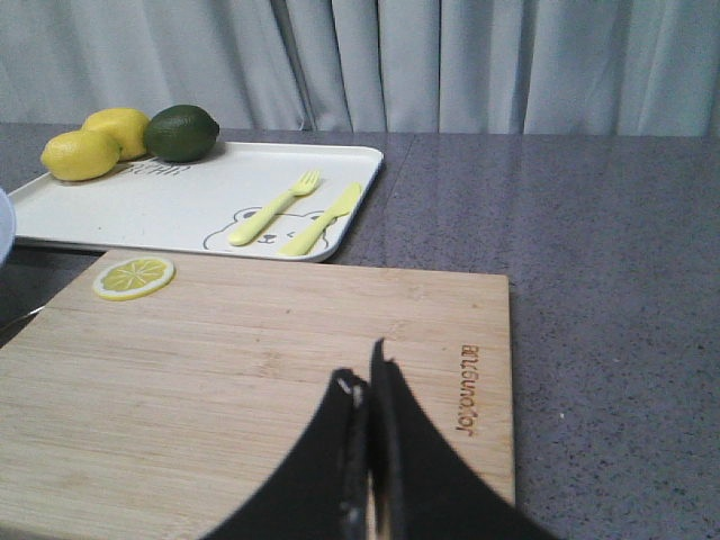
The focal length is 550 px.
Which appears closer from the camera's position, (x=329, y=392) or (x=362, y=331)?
(x=329, y=392)

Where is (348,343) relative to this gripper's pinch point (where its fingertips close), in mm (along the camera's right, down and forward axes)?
(-8, 23, 234)

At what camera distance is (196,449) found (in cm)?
28.6

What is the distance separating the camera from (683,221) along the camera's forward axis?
500 mm

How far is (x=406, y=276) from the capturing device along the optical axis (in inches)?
16.28

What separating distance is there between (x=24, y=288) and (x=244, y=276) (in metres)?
0.188

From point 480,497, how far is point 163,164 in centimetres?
67.7

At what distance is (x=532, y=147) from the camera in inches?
26.74

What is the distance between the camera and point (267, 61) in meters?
0.746

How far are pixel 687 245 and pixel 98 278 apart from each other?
1.558ft

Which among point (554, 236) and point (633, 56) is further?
point (633, 56)

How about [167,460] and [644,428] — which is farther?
[644,428]

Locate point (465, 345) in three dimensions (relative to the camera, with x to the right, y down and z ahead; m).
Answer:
(0.067, 0.055, 0.342)

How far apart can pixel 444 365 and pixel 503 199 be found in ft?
0.908

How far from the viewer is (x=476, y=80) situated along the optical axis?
701 millimetres

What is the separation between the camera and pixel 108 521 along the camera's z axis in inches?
10.02

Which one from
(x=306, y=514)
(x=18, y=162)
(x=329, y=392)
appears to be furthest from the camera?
(x=18, y=162)

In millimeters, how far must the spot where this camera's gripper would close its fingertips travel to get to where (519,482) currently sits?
196

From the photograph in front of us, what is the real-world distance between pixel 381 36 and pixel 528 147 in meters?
0.230

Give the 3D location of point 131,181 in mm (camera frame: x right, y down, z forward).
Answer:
(-259, -87, 640)

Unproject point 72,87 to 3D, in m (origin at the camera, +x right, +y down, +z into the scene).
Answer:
(-0.424, -0.254, 0.835)

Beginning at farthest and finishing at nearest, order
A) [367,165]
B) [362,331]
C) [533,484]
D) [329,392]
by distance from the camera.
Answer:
[367,165] > [362,331] > [533,484] > [329,392]

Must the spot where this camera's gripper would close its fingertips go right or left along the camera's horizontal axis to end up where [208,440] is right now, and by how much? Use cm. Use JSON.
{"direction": "left", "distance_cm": 8.0}

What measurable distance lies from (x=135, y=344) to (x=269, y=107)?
1.637ft

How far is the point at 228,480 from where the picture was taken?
269mm

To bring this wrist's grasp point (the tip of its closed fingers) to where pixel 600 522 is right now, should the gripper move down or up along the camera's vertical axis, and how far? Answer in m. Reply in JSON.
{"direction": "down", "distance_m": 0.090}

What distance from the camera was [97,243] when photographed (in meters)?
0.490
